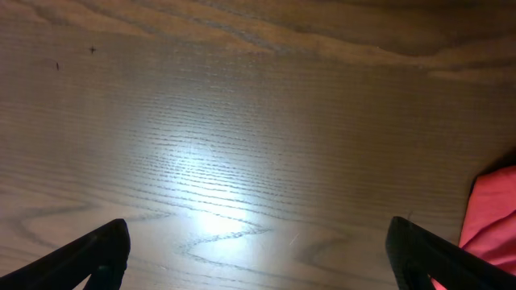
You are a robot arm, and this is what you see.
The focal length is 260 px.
- After a 0.06 metres push forward along its pointing axis, is the end effector still shy of the coral-red garment at (x=488, y=234)?
- Yep.
- Figure out whether the coral-red garment at (x=488, y=234) lies left or right of the hand.
- Right.
